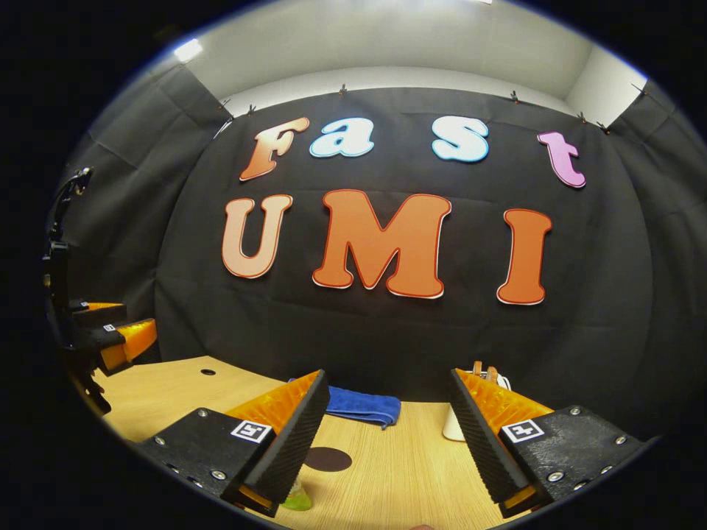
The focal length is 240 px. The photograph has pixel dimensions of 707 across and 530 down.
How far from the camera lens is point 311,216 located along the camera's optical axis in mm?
679

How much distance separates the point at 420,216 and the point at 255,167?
2.201ft

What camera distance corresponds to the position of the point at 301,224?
684 millimetres

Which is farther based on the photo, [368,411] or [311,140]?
[311,140]

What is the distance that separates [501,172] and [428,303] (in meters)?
0.50

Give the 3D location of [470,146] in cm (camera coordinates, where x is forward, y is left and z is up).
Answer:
(59.6, -35.4, 43.5)

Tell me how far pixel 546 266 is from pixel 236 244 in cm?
95.9

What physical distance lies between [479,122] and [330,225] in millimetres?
663

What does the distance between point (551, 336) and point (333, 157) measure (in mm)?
926

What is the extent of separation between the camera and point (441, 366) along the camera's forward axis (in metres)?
0.55

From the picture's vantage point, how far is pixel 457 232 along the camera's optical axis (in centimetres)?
57.1

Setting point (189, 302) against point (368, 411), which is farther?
point (189, 302)

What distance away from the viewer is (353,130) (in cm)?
75.3

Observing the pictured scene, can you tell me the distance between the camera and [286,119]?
0.87 metres

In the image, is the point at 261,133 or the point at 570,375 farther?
the point at 261,133

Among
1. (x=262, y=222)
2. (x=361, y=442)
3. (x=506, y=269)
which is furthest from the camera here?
(x=262, y=222)

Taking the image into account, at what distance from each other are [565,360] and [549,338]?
0.12 meters

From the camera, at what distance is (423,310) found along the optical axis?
22.53 inches

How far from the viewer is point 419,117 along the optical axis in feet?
2.15

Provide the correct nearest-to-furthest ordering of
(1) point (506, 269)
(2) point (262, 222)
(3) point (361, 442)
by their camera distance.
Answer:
(3) point (361, 442), (1) point (506, 269), (2) point (262, 222)

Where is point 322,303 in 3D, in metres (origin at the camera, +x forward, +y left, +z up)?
(0.638, 0.088, -0.120)

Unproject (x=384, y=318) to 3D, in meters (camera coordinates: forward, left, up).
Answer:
(0.594, -0.077, -0.158)

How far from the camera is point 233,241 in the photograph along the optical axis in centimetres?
73.6
